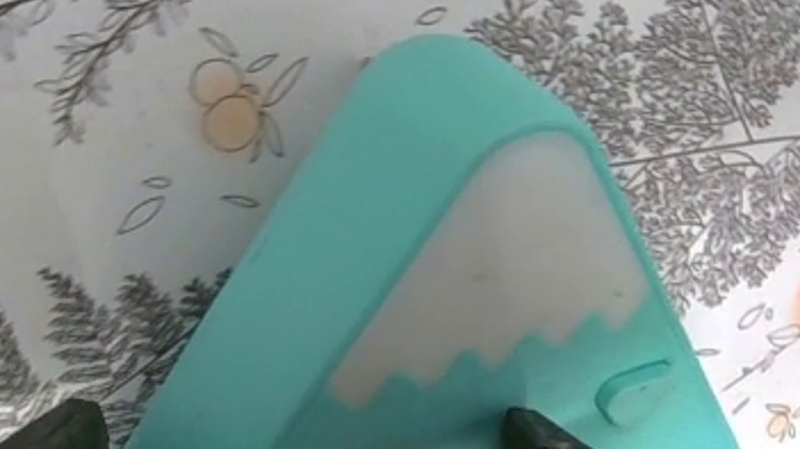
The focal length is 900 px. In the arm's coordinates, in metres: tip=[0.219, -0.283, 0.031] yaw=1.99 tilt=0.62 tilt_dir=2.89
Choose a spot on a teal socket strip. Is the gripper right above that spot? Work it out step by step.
Teal socket strip: at (482, 286)
Spot straight below the gripper: (297, 421)
Offset right in the picture ≈ 0.019 m
Offset up in the picture ≈ 0.030 m
Picture right, in the arm's axes = (cos(yaw), sin(yaw)) = (cos(1.99), sin(1.99)) = (-0.407, 0.913)
Picture up, in the arm's axes = (-sin(yaw), cos(yaw)) = (-0.913, -0.407)
Move = offset right × picture right + offset up × picture up = 0.019 × (-0.407, 0.913) + 0.030 × (-0.913, -0.407) = (-0.035, 0.005) m
Target = tip + move = (0.219, -0.283) + (-0.035, 0.005) = (0.184, -0.278) m
Length of the move = √((-0.035)² + 0.005²) = 0.035 m
Lined up (within 0.02 m)? 0.035 ≥ 0.02, so no
